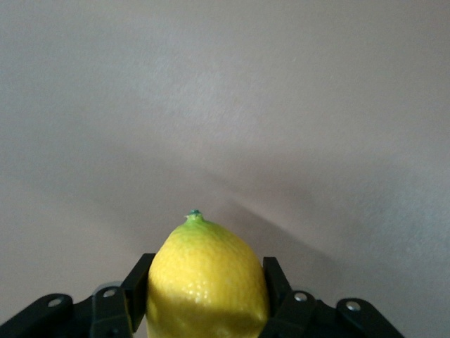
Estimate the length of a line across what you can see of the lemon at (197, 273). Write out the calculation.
Actual size ≈ 5.4 cm
Edges: (148, 273), (263, 273)
Size in pixels = 263 - 148 = 115 px
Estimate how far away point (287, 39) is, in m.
0.193
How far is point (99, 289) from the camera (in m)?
0.113
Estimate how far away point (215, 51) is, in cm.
20.0
